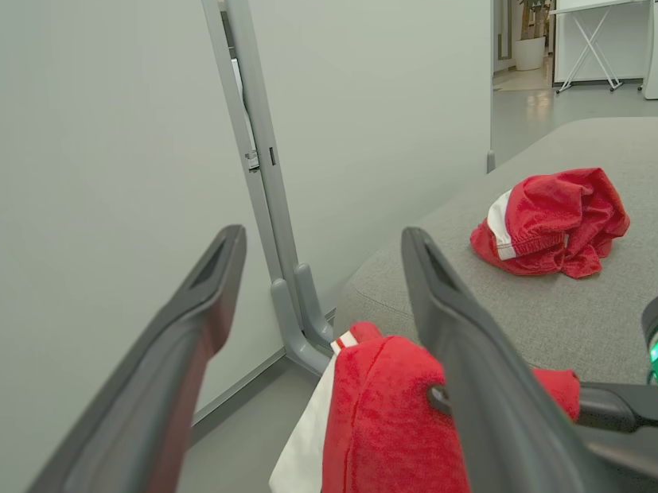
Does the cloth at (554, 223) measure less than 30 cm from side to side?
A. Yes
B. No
A
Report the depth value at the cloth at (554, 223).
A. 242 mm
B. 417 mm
B
